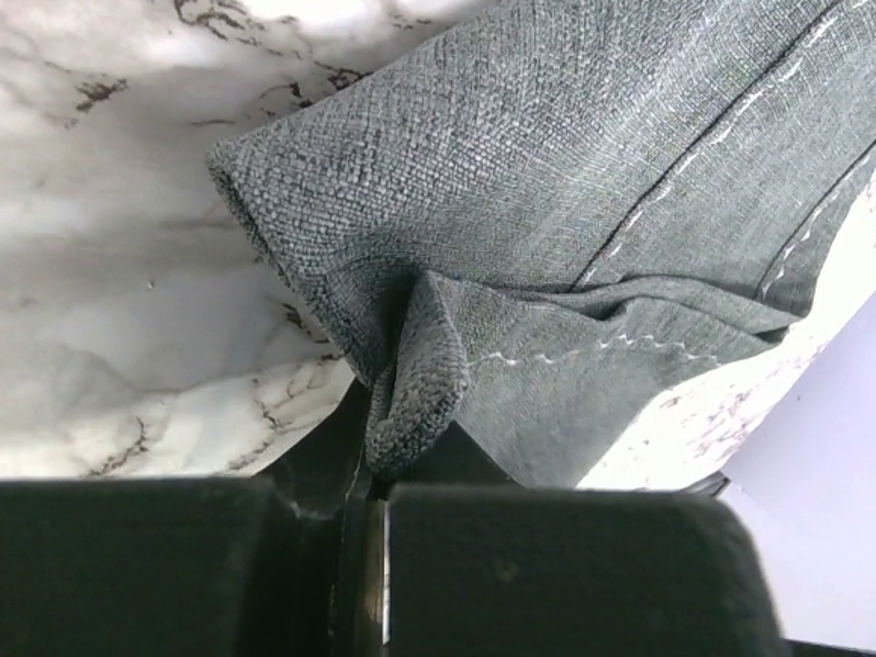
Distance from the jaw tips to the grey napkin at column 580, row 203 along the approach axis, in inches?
1.6 inches along the approach axis.
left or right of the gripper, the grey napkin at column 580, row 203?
From what I can see, right.
